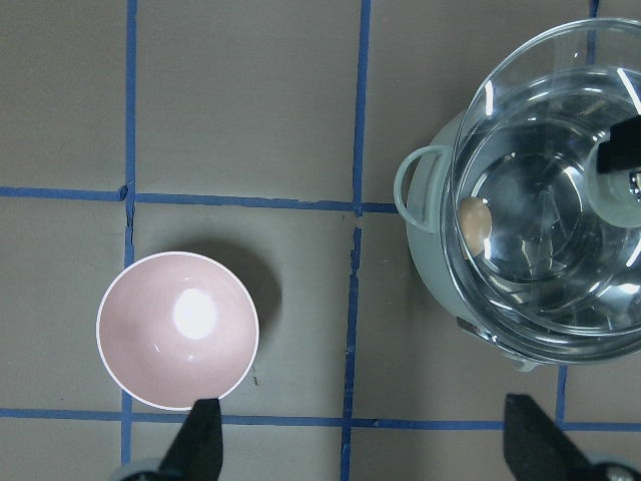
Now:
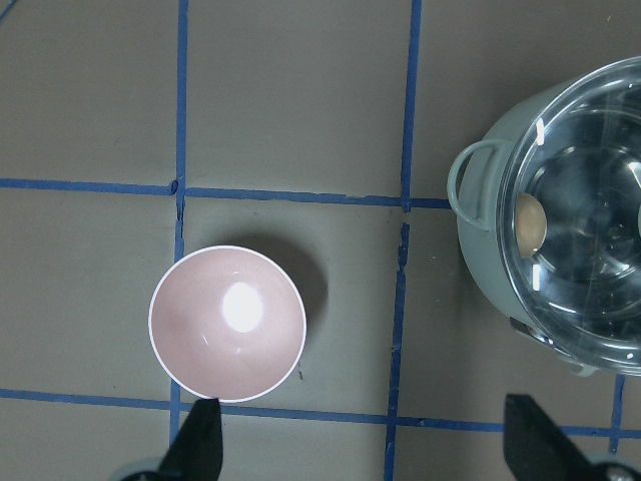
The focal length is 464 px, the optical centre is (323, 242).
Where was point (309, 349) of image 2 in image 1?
[264, 354]
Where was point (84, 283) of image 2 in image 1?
[28, 292]
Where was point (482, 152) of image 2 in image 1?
[427, 158]
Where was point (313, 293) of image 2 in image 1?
[267, 298]
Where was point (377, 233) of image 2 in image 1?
[329, 238]
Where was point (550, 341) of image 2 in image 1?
[493, 338]
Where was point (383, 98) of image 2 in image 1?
[333, 105]
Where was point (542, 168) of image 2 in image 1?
[485, 173]
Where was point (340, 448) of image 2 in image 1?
[296, 452]
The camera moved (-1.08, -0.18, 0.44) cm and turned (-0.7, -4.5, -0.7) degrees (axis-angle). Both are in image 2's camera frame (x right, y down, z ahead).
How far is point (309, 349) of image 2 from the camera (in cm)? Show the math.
Same point in image 1: (264, 354)
Lens distortion: small
Without the rotation = (264, 354) rotated by (0.7, 4.5, 0.7) degrees = (300, 347)
Disparity in x = 300 - 309 = -9 px, too small to triangulate
Estimated depth: about 50.6 cm
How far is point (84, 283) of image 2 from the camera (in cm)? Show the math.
Same point in image 1: (28, 292)
Lens distortion: small
Without the rotation = (28, 292) rotated by (0.7, 4.5, 0.7) degrees = (77, 281)
Disparity in x = 77 - 84 = -7 px, too small to triangulate
Estimated depth: about 51.1 cm
